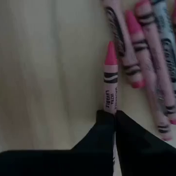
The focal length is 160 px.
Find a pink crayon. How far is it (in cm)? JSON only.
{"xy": [109, 83], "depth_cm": 8.9}
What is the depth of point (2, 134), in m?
0.096
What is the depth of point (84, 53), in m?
0.088
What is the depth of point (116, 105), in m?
0.096
